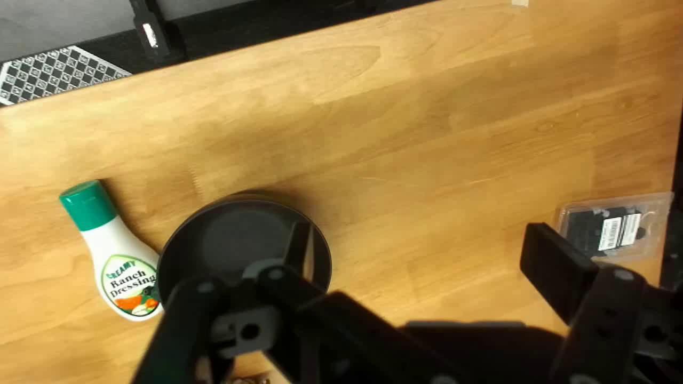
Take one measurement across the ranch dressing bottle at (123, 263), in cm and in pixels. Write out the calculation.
True size ≈ 14.9 cm
Edge pixels: (89, 181), (147, 319)
Apparent size = √((147 − 89)² + (319 − 181)²) = 150 px
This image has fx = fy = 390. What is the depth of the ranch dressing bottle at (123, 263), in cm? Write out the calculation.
Distance from the camera = focal length × true size / apparent size = 390 × 14.9 / 150 = 38.7 cm
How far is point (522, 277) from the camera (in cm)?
58.3
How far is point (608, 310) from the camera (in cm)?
9.2
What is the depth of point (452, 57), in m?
0.439
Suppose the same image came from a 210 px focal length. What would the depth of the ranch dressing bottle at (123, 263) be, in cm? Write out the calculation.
Distance from the camera = focal length × true size / apparent size = 210 × 14.9 / 150 = 20.9 cm
